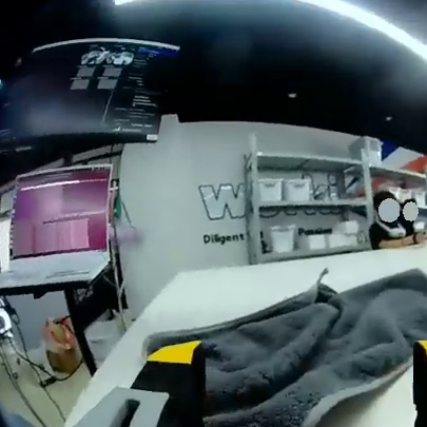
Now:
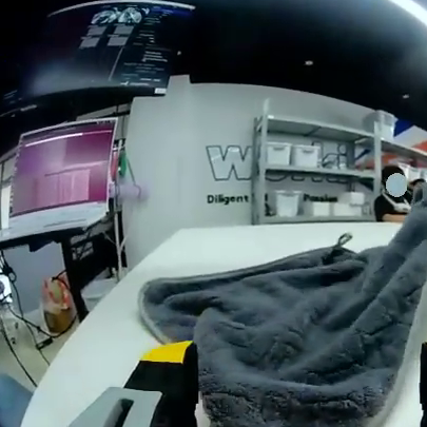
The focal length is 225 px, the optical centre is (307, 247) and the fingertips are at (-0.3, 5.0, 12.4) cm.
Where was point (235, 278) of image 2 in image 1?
[231, 328]
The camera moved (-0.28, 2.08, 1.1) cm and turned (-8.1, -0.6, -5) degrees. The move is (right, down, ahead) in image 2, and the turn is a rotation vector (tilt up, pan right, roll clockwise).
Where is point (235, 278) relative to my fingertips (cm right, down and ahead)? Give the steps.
Same point in image 1: (231, 328)
Lens distortion: too large to triangulate
Depth ≈ 30.6 cm
Right of the camera ≈ -10.2 cm
Down from the camera ≈ 4.5 cm
Offset = (right, down, depth) − fingertips = (-10.2, 4.5, 30.6) − (-0.3, 5.0, 12.4) = (-9.9, -0.5, 18.2) cm
Between the fingers? no
